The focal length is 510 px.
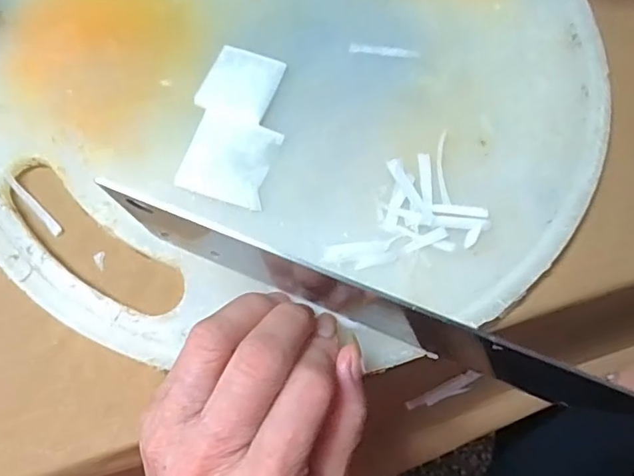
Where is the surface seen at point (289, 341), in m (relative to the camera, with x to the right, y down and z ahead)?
(-0.010, 0.037, 0.182)

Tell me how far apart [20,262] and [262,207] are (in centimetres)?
11.4

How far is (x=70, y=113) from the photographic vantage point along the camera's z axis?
256mm

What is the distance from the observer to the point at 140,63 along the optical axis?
0.881 ft

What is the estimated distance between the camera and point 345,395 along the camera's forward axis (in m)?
0.192

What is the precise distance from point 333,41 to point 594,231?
0.166 m

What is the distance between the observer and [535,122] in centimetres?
26.8

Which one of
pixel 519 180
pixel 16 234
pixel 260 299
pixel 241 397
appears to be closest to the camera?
pixel 241 397

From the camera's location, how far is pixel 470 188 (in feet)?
0.825

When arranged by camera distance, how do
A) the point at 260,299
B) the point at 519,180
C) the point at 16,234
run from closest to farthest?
the point at 260,299 → the point at 16,234 → the point at 519,180

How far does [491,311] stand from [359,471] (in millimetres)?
156

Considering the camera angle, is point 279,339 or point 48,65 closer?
point 279,339

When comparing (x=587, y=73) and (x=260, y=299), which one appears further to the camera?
(x=587, y=73)

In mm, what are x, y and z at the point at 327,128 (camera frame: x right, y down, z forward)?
(5, -56, 261)

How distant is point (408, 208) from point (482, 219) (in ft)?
0.113

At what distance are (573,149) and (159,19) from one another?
0.232m

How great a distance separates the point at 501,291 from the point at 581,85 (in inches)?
4.99

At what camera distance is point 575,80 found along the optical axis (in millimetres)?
279

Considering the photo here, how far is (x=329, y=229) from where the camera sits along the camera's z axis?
241 mm

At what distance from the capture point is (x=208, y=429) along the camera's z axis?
167 millimetres

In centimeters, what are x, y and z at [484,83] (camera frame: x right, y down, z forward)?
(8.9, -8.2, 27.5)

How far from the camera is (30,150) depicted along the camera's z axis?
24.8 cm

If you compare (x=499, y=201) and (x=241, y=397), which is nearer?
(x=241, y=397)
